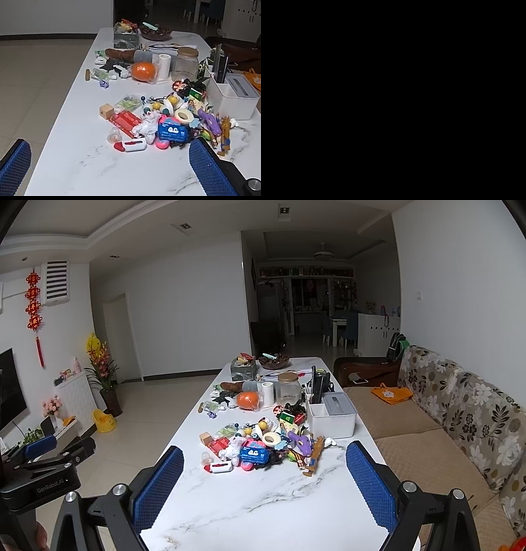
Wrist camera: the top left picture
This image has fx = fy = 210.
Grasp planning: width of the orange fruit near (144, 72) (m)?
It measures about 0.118 m.
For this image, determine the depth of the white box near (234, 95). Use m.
Estimated at 0.640 m.
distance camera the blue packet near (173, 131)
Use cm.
Looks like 55.9 cm.
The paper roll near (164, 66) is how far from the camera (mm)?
That's 900 mm.
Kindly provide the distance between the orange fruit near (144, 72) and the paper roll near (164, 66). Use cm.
approx 10.3 cm
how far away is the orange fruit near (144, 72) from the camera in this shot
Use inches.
Somewhere near 34.4 in.
